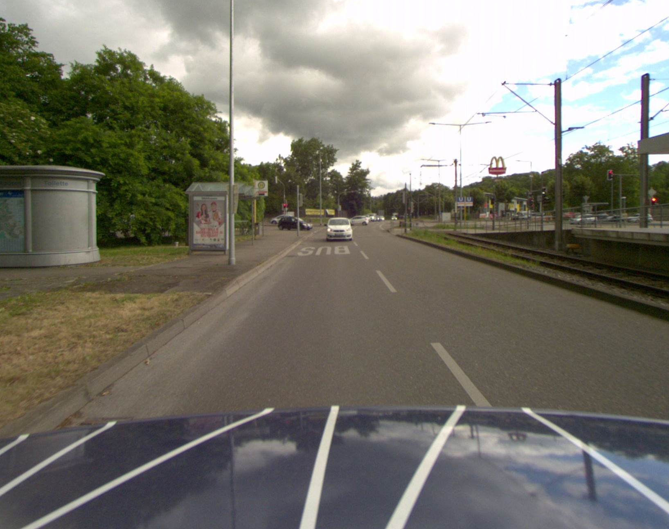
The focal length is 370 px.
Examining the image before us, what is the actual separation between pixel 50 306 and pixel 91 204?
629 cm

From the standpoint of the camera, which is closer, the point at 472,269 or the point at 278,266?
the point at 472,269

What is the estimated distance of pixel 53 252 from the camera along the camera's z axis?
420 inches

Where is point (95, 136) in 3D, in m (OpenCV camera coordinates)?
(-10.85, -5.82, 16.32)

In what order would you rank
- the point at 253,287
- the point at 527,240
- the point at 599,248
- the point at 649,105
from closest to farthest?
the point at 253,287
the point at 599,248
the point at 649,105
the point at 527,240

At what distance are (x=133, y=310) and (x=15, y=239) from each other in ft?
23.7

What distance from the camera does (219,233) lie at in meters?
13.5

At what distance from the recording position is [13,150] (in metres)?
15.0

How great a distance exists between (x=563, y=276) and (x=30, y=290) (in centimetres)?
1320

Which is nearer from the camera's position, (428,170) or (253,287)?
(253,287)

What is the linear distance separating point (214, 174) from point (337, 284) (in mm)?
13888

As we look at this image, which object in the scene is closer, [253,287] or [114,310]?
[114,310]

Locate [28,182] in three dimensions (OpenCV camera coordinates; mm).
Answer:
(-8537, -2296, 10194)

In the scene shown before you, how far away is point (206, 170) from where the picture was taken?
19.8 meters

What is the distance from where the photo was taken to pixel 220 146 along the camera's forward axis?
24104 millimetres

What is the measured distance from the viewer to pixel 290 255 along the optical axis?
16296 millimetres

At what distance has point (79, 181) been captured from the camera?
35.4 feet

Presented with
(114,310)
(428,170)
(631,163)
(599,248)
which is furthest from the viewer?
(631,163)

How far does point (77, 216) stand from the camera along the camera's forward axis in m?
11.0

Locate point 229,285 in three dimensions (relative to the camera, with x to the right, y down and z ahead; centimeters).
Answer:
(-239, 43, 854)

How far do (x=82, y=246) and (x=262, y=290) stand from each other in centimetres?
653

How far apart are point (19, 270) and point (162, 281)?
4.76m

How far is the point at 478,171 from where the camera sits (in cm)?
4172
